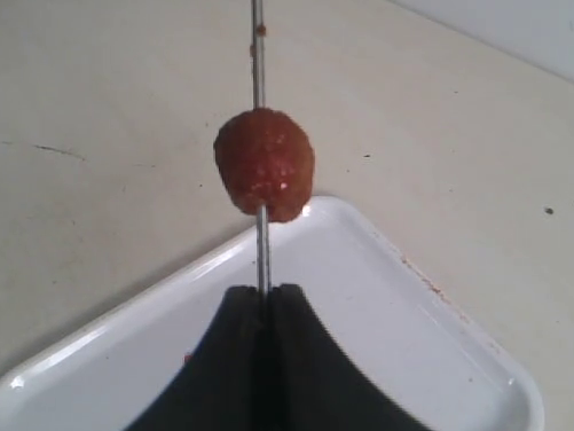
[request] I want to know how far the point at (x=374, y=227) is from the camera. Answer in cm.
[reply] 36.6 cm
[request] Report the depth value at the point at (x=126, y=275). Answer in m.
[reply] 0.386 m
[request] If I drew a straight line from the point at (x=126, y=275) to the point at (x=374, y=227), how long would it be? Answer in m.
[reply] 0.170 m
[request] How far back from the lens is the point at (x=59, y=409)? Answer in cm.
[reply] 33.0 cm
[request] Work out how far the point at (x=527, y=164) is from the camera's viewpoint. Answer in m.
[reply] 0.389 m
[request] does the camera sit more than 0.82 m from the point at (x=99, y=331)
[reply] No
